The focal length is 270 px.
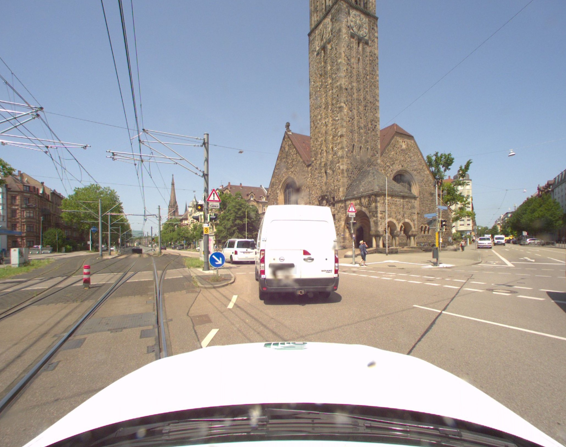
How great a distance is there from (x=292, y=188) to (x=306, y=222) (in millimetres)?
40706

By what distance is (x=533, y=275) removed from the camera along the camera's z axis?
12.4 metres

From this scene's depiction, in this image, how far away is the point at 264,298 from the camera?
6235mm

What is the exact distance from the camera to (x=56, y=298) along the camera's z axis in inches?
294

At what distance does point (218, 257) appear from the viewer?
997 cm

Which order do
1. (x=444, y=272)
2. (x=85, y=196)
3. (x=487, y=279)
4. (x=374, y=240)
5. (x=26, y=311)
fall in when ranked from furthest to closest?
(x=85, y=196)
(x=374, y=240)
(x=444, y=272)
(x=487, y=279)
(x=26, y=311)

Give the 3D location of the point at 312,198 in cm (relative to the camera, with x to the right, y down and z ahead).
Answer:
(440, -363, 4033)

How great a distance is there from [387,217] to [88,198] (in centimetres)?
8482

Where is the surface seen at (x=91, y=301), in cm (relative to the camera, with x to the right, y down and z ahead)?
(-512, 208, 698)

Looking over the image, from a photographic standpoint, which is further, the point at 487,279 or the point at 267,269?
the point at 487,279

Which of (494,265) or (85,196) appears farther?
(85,196)

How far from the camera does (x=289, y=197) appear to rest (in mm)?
47473

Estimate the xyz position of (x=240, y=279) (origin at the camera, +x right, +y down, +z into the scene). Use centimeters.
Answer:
(-177, 232, 1105)

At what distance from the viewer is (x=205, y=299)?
6.99 meters

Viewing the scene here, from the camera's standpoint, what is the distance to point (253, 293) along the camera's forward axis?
7.95m

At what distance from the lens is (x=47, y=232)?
6968 cm

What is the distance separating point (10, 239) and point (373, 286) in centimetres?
9039

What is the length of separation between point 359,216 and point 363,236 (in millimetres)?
3527

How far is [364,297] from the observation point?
23.9 feet

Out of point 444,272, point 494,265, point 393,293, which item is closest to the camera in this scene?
point 393,293

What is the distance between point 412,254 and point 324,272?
2437 centimetres

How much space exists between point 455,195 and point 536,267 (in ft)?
187

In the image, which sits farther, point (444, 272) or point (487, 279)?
point (444, 272)
